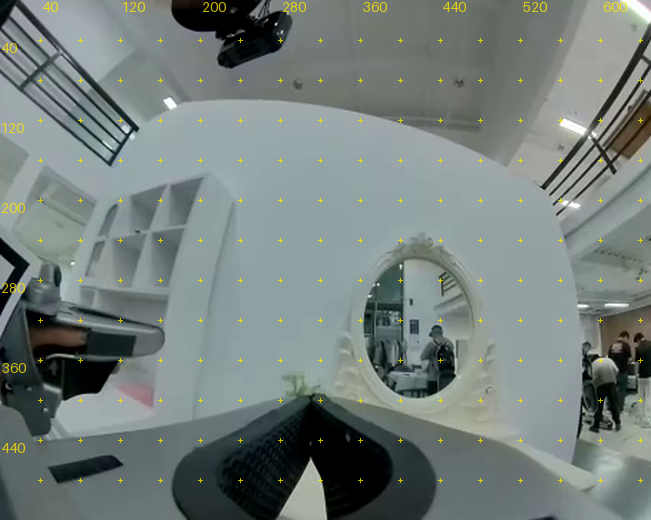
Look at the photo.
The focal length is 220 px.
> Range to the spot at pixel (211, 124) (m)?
1.69 metres
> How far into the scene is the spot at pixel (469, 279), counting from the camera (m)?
0.79 metres
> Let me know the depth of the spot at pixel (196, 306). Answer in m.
0.87 metres
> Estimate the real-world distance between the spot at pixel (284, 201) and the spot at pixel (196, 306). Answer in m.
0.69 metres
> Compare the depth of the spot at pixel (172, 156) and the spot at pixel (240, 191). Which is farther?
The spot at pixel (172, 156)
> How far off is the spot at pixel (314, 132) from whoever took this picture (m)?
1.34 metres
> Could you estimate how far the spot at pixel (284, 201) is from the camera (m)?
1.14 metres
